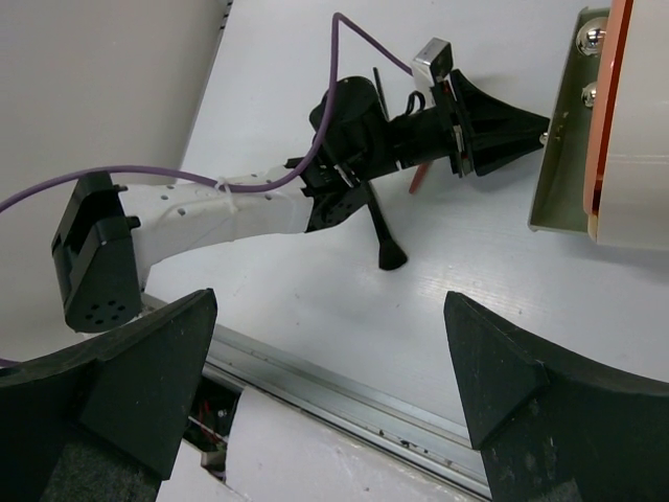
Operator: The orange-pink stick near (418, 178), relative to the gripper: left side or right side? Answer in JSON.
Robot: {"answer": "right"}
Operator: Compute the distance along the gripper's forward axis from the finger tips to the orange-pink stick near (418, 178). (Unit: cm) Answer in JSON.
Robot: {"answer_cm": 33.9}
